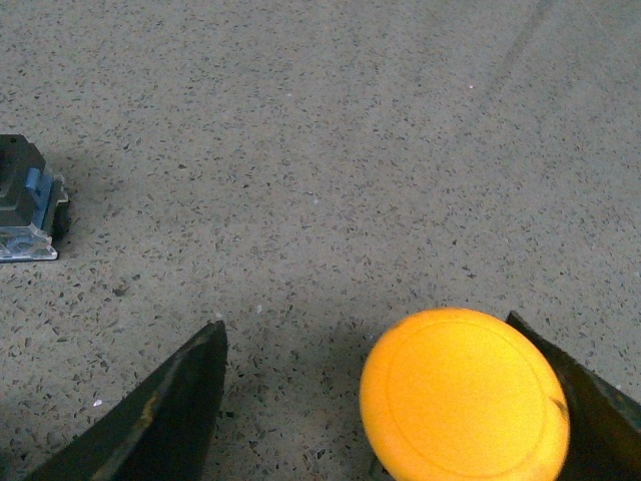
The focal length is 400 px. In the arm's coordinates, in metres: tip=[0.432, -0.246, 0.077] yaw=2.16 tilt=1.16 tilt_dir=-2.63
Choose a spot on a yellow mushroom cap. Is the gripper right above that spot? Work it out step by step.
Yellow mushroom cap: pixel (465, 396)
Going straight down, the gripper lands at: (318, 385)
Error right in the picture ≈ 0.013 m
Error up in the picture ≈ -0.022 m
Picture right, in the arm's axes = (cos(yaw), sin(yaw)) = (cos(2.16), sin(2.16)) = (-0.556, 0.831)
Picture up, in the arm's axes = (-sin(yaw), cos(yaw)) = (-0.831, -0.556)
Move = error right * picture right + error up * picture up = 0.013 * (-0.556, 0.831) + (-0.022) * (-0.831, -0.556) = (0.011, 0.023) m
Goal = tip + move = (0.432, -0.246) + (0.011, 0.023) = (0.443, -0.223) m
Length of the move = sqrt(0.011^2 + 0.023^2) = 0.025 m
Lined up (within 0.02 m)? 0.025 >= 0.02, so no
